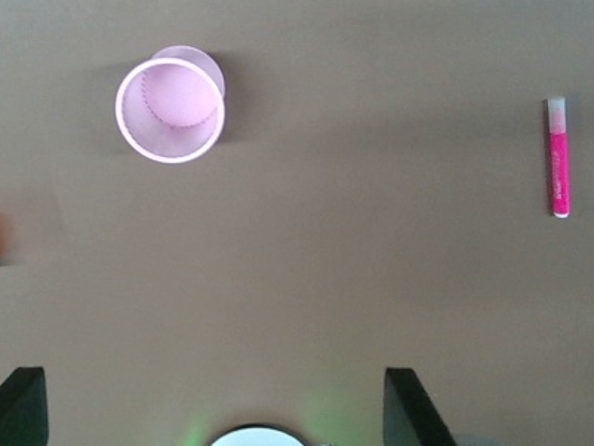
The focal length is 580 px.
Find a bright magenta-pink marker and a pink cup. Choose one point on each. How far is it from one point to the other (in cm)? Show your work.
Bright magenta-pink marker: pixel (559, 104), depth: about 56.2 cm
Pink cup: pixel (169, 100), depth: about 55.3 cm
Gap across the image: about 38.2 cm
Depth gap = 56.2 - 55.3 = 0.9 cm
Distance = sqrt(gap across the image^2 + depth gap^2) = sqrt(38.2^2 + 0.9^2) = 38.2 cm
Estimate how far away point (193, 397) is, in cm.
69.7
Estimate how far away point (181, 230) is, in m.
0.62
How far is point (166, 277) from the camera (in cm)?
63.7
